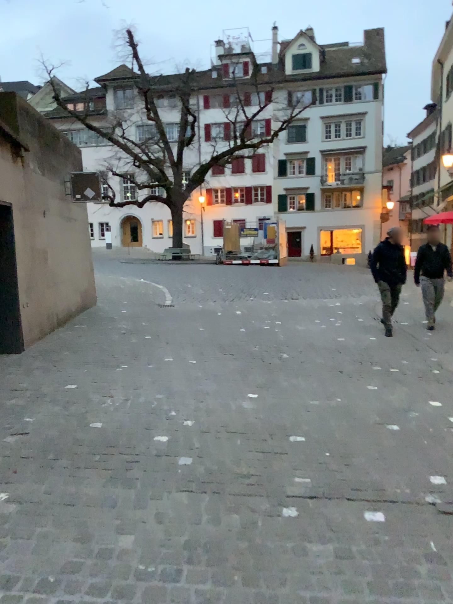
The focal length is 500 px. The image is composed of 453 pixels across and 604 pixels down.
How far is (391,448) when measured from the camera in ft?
11.0

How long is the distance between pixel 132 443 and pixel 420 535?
1.86 meters

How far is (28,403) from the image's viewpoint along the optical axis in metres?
4.21

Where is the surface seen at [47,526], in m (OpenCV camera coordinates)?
(-0.85, 1.10, 2.37)

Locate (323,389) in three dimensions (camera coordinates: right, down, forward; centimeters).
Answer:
(92, 88, 468)

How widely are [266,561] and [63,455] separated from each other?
1.59 metres

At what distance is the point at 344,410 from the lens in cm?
411

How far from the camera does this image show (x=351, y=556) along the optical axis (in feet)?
7.13

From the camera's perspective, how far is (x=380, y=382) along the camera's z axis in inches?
193

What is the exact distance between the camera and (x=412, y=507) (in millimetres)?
2602

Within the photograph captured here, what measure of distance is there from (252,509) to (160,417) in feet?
4.91

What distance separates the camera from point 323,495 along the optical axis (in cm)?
271

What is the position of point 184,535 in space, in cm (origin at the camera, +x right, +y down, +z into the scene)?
(-19, 112, 232)

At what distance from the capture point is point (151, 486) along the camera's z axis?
278cm

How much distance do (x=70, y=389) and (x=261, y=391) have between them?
5.78 feet

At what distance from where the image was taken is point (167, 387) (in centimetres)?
471

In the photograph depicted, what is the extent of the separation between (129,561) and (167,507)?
460 millimetres
